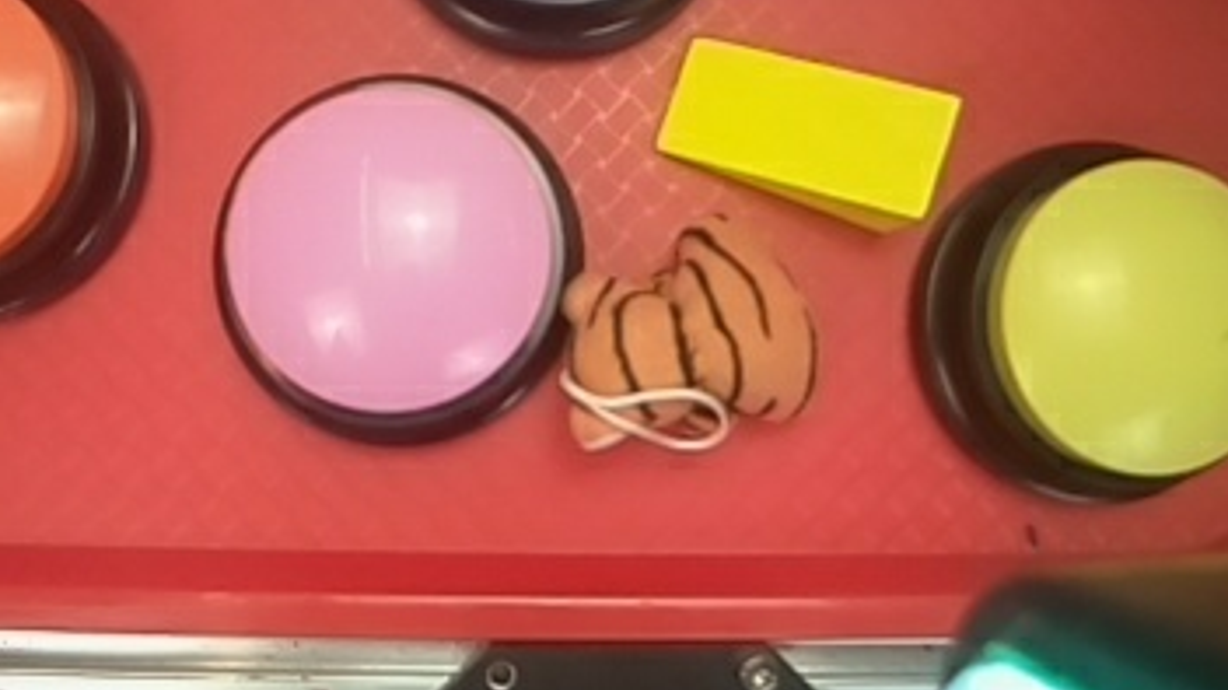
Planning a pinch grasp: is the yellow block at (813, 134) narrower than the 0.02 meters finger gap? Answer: Nope
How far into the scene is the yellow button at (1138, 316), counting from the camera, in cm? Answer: The depth is 25.9 centimeters.
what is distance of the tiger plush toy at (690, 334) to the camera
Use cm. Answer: Roughly 25.9 centimeters from the viewpoint.
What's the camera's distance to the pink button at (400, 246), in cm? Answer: 26.1 centimeters or so.
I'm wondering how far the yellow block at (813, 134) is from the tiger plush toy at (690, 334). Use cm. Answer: Roughly 6.2 centimeters.
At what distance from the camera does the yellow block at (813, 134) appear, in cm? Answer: About 27.9 centimeters from the camera.
